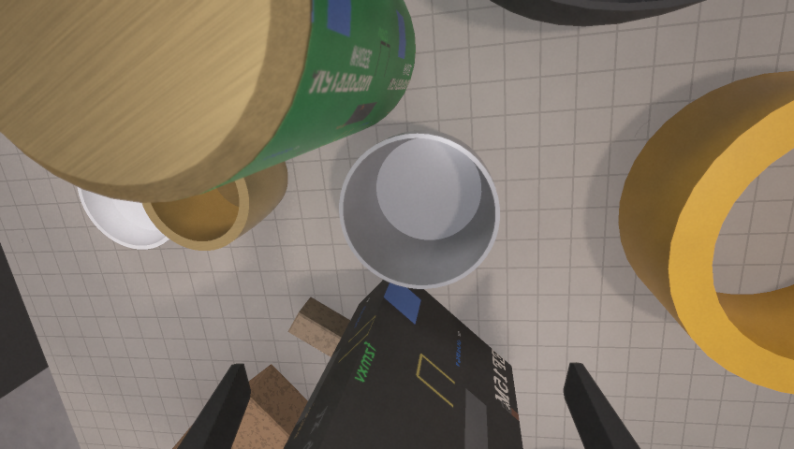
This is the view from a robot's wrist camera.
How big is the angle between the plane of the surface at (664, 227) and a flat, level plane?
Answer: 90 degrees
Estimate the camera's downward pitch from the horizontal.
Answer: 70 degrees
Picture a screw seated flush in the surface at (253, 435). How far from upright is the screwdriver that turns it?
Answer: 0 degrees
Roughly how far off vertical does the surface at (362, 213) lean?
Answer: 6 degrees
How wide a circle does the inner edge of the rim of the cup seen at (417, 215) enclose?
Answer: 2.0 in
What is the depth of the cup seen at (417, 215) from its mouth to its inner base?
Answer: 1.4 in
